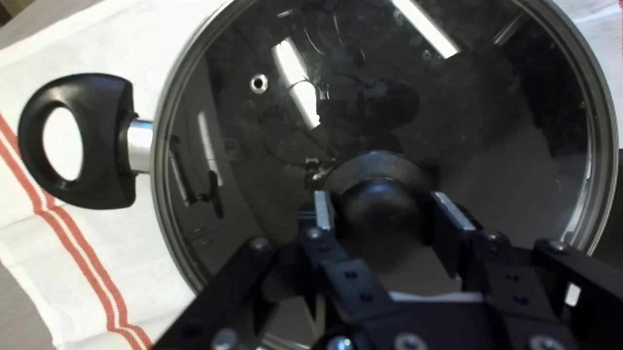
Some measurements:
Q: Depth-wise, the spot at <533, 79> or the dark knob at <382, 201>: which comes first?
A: It's the dark knob at <382, 201>.
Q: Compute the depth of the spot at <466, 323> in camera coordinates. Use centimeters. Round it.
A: Around 9 centimeters.
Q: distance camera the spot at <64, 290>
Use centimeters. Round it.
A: Roughly 36 centimeters.
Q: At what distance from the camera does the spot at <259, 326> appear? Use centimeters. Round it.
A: I'd estimate 11 centimeters.
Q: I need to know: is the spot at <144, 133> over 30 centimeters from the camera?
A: nope
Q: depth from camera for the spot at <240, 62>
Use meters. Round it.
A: That's 0.19 meters.
